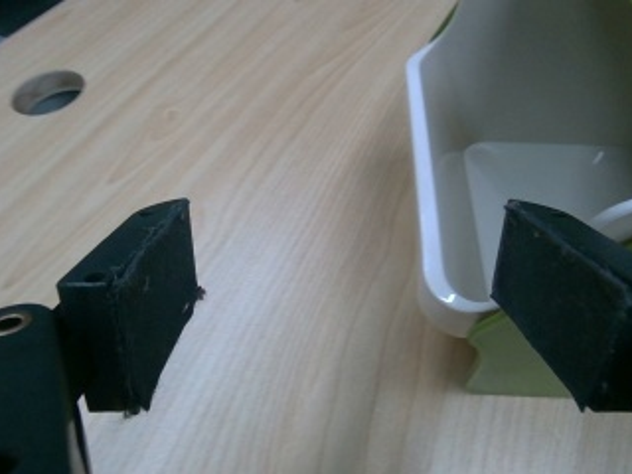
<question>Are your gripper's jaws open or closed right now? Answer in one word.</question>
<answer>Open</answer>
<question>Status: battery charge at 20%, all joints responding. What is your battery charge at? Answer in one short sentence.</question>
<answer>My battery charge is at 20%.</answer>
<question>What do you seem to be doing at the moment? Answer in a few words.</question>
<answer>Reaching towards a white container</answer>
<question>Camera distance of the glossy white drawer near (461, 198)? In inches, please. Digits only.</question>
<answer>9.2</answer>
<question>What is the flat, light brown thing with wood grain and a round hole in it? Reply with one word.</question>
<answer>Table</answer>
